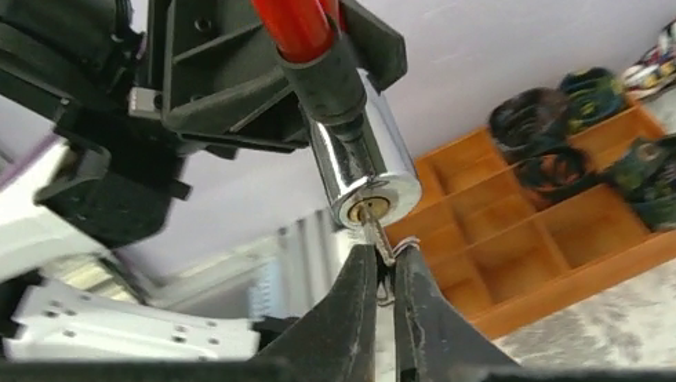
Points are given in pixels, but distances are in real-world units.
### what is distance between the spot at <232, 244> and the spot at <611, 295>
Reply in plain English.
The actual distance between the spot at <232, 244> and the spot at <611, 295> is close to 20.9 inches.

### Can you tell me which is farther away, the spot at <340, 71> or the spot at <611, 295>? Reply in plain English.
Between the spot at <611, 295> and the spot at <340, 71>, the one that lies farther from the camera is the spot at <611, 295>.

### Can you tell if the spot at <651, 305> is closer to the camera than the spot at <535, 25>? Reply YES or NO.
YES.

